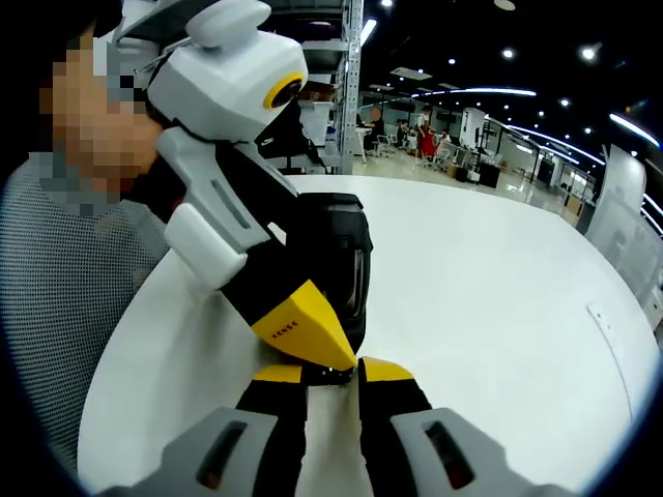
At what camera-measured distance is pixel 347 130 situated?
80.1 cm

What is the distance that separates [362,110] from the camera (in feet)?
15.150

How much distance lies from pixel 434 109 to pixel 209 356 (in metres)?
6.658

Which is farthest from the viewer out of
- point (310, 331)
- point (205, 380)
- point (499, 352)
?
point (499, 352)

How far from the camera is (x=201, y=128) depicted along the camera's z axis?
7.2 cm

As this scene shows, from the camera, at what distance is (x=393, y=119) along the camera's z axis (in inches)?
193.94

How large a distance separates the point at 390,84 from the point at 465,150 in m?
2.834

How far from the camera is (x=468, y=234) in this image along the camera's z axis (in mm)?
282

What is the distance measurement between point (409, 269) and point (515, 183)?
5692 millimetres

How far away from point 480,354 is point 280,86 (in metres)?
0.216

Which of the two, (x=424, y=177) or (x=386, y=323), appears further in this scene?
(x=424, y=177)

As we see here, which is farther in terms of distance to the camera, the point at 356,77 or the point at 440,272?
the point at 356,77

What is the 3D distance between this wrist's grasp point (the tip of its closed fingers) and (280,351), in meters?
0.040

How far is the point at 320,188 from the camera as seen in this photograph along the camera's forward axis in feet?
1.282

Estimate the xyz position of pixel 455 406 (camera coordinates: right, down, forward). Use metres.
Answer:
(0.074, 0.093, 0.097)

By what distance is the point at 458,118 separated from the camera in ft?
14.322

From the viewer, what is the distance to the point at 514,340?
0.436 ft

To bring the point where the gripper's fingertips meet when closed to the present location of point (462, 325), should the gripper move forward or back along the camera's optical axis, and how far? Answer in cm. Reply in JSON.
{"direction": "forward", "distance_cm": 2.5}

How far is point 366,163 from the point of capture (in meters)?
3.855

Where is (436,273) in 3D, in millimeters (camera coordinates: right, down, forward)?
(102, 18, 205)

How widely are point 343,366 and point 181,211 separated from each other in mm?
94

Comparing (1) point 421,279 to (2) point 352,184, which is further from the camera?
(2) point 352,184

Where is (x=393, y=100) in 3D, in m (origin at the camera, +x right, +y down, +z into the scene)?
(1.566, -4.227, 4.730)

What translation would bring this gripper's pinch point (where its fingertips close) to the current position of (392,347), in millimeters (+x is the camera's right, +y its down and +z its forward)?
(35, 1, 12)

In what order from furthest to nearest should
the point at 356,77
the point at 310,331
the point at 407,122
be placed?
the point at 407,122
the point at 356,77
the point at 310,331

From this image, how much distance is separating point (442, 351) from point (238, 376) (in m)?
0.138

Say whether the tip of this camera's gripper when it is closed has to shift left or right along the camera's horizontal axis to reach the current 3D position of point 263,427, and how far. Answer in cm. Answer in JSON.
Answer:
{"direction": "left", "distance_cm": 2.5}
